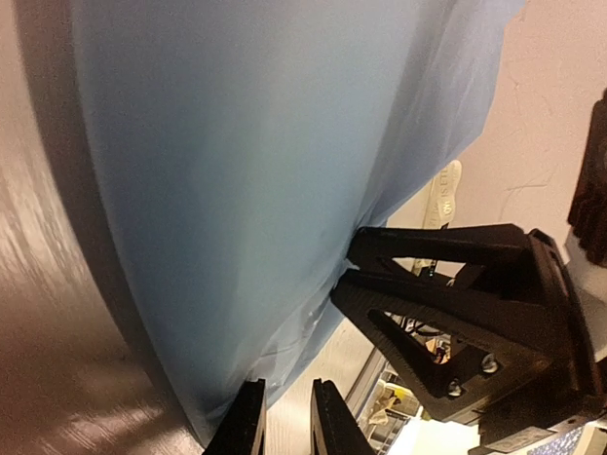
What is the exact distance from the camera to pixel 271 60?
0.07 meters

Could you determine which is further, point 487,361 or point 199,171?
point 487,361

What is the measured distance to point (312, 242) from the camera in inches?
4.44

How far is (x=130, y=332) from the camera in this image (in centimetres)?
5.8

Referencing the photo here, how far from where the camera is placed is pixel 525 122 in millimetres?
502

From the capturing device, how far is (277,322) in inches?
4.37

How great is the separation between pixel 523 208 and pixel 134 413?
0.71 m

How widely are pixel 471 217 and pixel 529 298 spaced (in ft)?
1.97

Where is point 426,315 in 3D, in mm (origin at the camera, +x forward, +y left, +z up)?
(103, -41, -29)

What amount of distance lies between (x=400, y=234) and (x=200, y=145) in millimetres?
96

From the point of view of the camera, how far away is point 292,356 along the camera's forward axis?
13.0cm

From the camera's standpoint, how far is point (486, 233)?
13.1cm

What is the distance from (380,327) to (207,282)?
7.3 centimetres

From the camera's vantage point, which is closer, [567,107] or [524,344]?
[524,344]

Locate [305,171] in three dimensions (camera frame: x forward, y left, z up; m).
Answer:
(0.095, -0.001, 0.016)

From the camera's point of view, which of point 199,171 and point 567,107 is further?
point 567,107

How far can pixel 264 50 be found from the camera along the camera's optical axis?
0.06 metres
